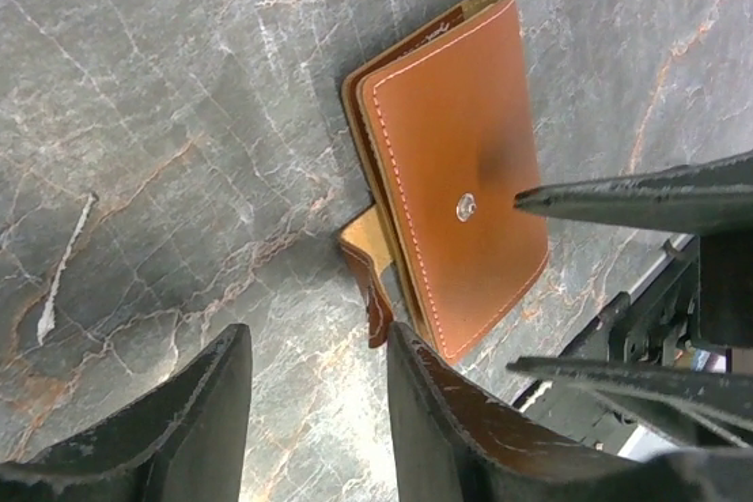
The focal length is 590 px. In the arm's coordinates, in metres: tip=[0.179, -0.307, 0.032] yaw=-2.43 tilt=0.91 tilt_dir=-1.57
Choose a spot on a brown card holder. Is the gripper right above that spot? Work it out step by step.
Brown card holder: pixel (436, 109)
Going straight down, the gripper lands at: (262, 314)
Offset right in the image: about 0.049 m
Offset up in the image: about 0.057 m
Image right, in the arm's axes = (cos(yaw), sin(yaw)) = (cos(-2.43), sin(-2.43)) = (-0.757, -0.653)
Image up, in the arm's axes = (-sin(yaw), cos(yaw)) = (0.653, -0.757)
Move = offset right * image right + offset up * image up = 0.049 * (-0.757, -0.653) + 0.057 * (0.653, -0.757) = (0.000, -0.075) m
Target = tip + move = (0.179, -0.307) + (0.000, -0.075) = (0.179, -0.382) m
Length of the move = sqrt(0.000^2 + (-0.075)^2) = 0.075 m
Lined up (within 0.02 m)? 0.075 >= 0.02, so no
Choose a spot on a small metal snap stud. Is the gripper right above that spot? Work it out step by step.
Small metal snap stud: pixel (465, 207)
Going straight down, the gripper lands at: (262, 314)
Offset right in the image: about 0.065 m
Offset up in the image: about 0.027 m
Image right, in the arm's axes = (cos(yaw), sin(yaw)) = (cos(-2.43), sin(-2.43)) = (-0.757, -0.653)
Image up, in the arm's axes = (-sin(yaw), cos(yaw)) = (0.653, -0.757)
Move = offset right * image right + offset up * image up = 0.065 * (-0.757, -0.653) + 0.027 * (0.653, -0.757) = (-0.032, -0.063) m
Target = tip + move = (0.179, -0.307) + (-0.032, -0.063) = (0.147, -0.370) m
Length of the move = sqrt((-0.032)^2 + (-0.063)^2) = 0.071 m
Lined up (within 0.02 m)? 0.071 >= 0.02, so no
